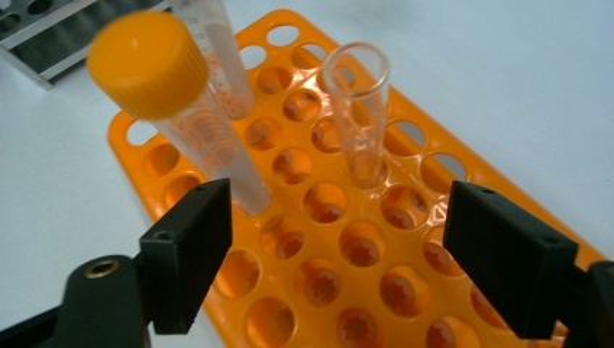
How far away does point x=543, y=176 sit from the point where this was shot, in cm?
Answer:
17 cm
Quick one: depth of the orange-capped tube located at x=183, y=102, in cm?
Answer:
6 cm
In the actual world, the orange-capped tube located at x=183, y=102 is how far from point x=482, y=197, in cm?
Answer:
7 cm
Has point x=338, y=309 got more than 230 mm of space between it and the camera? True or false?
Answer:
false
